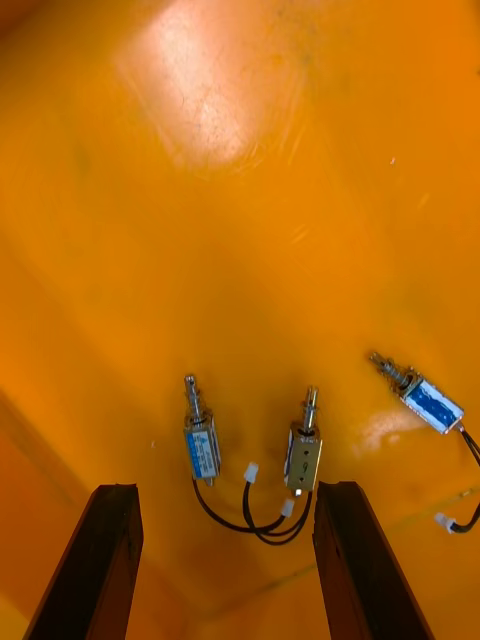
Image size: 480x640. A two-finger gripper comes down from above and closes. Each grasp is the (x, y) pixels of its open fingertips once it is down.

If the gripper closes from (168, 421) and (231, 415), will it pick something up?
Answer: Yes

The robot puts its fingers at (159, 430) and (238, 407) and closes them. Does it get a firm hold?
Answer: Yes

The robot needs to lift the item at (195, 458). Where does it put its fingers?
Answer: [[163, 425], [236, 414]]

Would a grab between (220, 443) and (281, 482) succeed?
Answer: No

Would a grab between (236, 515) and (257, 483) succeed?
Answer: No

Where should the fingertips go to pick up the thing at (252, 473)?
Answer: [[221, 507], [271, 491]]

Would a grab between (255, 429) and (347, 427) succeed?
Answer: Yes

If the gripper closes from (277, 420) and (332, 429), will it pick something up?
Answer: Yes

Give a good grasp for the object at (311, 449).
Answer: [[266, 427], [337, 431]]

